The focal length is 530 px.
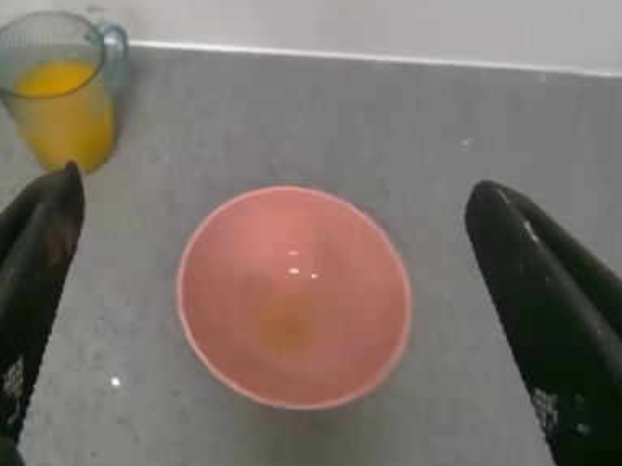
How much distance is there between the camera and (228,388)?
369mm

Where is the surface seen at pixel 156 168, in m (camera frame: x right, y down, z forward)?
(-0.133, -0.056, 0.440)

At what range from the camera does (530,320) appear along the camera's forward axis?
0.104 metres

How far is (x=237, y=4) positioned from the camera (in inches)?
18.60

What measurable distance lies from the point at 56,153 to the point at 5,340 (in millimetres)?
355

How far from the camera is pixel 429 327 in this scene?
420 mm

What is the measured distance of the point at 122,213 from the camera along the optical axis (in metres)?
0.414

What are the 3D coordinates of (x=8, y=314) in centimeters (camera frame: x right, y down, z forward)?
(-4.7, 1.3, 7.7)

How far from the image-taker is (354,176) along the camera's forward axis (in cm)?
47.2

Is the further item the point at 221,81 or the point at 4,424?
the point at 221,81

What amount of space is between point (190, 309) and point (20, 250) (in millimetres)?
250

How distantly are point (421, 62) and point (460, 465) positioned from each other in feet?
1.221

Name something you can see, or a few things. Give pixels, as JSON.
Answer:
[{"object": "cup", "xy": [52, 88]}]

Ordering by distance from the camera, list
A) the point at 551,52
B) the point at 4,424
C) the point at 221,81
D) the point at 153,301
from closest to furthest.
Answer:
the point at 4,424, the point at 153,301, the point at 221,81, the point at 551,52

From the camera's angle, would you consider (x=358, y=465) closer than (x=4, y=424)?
No

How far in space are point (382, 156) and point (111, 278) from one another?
25.9 cm

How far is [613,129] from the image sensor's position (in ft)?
1.809

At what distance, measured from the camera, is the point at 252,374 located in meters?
0.333
